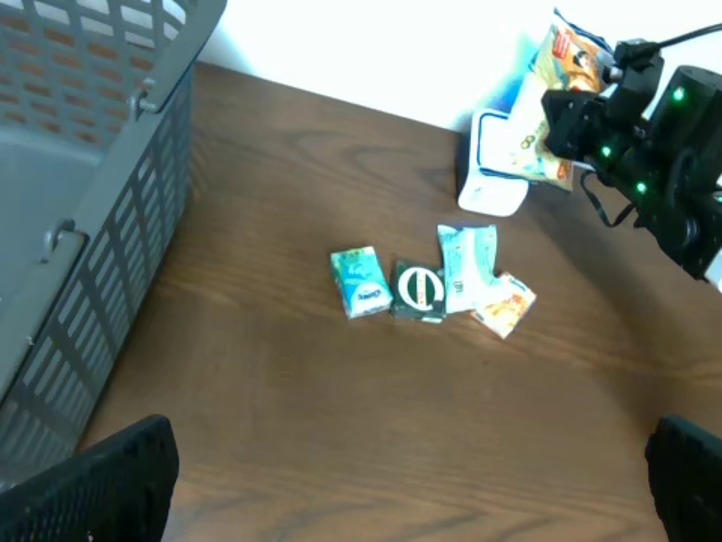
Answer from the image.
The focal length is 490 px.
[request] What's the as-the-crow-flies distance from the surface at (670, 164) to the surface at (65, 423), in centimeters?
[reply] 52.2
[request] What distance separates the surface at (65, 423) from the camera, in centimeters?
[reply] 36.3
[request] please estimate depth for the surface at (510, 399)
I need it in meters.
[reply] 0.555
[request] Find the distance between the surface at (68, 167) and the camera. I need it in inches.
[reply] 22.5
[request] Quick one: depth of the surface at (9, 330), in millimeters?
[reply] 221
